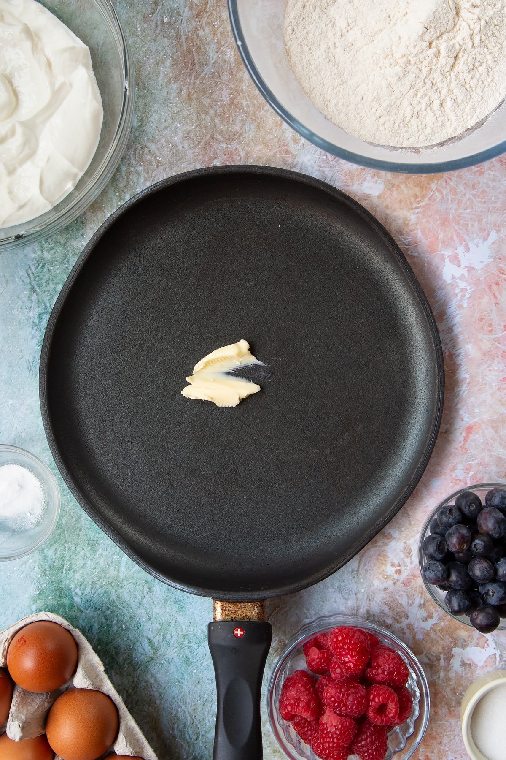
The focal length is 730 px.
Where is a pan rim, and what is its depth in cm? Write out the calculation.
Position in the image: (415, 289)
Opposite edges: (233, 599), (254, 164)
Apparent span = √((254 - 233)² + (599 - 164)²) = 436 px
Actual span ≈ 26.5 cm
Distance from the camera = focal length × actual span / apparent span = 730 × 26.5 / 436 = 44.4 cm
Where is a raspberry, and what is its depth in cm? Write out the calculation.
Position in the image: (351, 647)
Opposite edges: (337, 628), (363, 668)
Apparent span = √((363 - 337)² + (668 - 628)²) = 48 px
Actual span ≈ 2.8 cm
Distance from the camera = focal length × actual span / apparent span = 730 × 2.8 / 48 = 42.6 cm
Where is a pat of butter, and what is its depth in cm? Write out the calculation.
Position in the image: (220, 377)
Opposite edges: (187, 397), (252, 354)
Apparent span = √((252 - 187)² + (397 - 354)²) = 78 px
Actual span ≈ 4.9 cm
Distance from the camera = focal length × actual span / apparent span = 730 × 4.9 / 78 = 45.9 cm
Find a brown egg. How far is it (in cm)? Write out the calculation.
Position in the image: (41, 657)
Opposite edges: (19, 685), (64, 628)
Apparent span = √((64 - 19)² + (685 - 628)²) = 73 px
Actual span ≈ 4.4 cm
Distance from the camera = focal length × actual span / apparent span = 730 × 4.4 / 73 = 44.0 cm
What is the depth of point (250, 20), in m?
0.43
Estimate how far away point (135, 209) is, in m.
0.46
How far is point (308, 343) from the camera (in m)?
0.46
